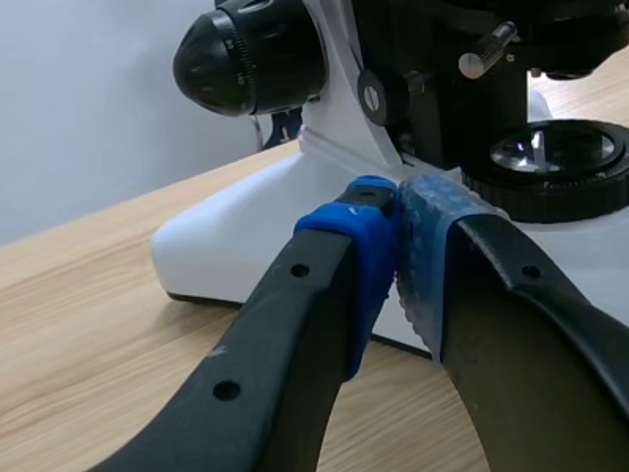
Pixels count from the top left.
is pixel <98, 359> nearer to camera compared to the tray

No tray in view, so I can't say.

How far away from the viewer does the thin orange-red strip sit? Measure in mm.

I can't tell, because I don't see any thin orange-red strip.

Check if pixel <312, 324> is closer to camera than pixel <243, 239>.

Yes.

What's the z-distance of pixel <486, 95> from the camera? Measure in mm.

Approx. 224 millimeters.

